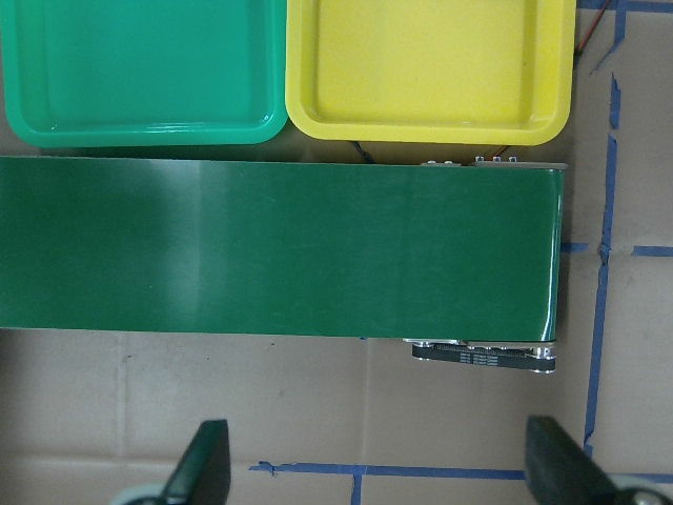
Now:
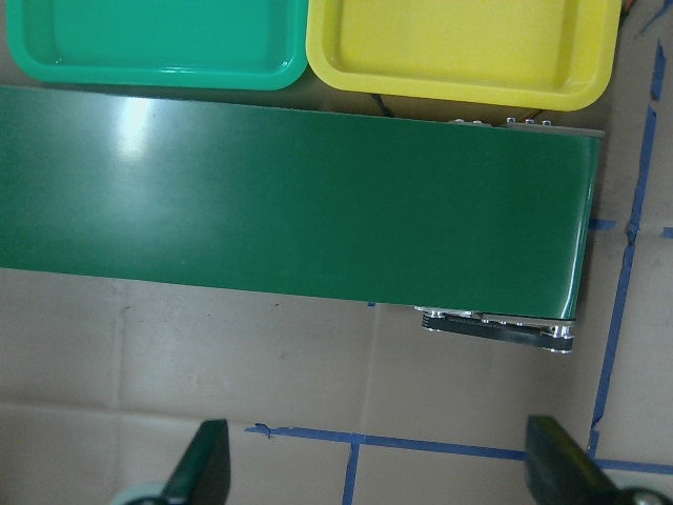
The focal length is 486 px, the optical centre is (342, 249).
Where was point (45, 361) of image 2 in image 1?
[51, 414]
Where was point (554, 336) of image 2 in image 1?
[538, 357]
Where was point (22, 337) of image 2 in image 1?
[28, 392]
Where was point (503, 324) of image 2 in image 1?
[488, 349]
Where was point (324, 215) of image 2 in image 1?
[311, 258]
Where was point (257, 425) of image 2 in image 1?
[260, 463]
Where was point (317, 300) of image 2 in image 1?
[310, 337]
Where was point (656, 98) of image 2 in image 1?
[615, 127]
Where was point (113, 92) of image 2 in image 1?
[106, 153]
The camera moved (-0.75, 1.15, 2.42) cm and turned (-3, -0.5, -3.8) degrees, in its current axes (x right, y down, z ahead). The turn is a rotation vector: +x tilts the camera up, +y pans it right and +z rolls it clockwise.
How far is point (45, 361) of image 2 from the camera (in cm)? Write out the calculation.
In image 1: (51, 414)
Lens distortion: small
Without the rotation = (51, 414) rotated by (3, 0.5, 3.8) degrees = (52, 366)
Shift in x = 52 - 45 = 7 px, too small to triangulate
Estimated depth ≈ 48.5 cm
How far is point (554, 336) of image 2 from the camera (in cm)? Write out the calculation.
In image 1: (538, 357)
Lens distortion: small
Without the rotation = (538, 357) rotated by (3, 0.5, 3.8) degrees = (534, 344)
Shift in x = 534 - 554 = -20 px
Pixels from centre = 534 - 342 = 192 px
Depth = (focal length * move right - pixels from centre * move ahead) / shift = (486 * (-0.75) - 192 * 2.42) / (-20) = (-364.5 - 464.64) / (-20) = -829.14 / (-20) = 41.5 cm
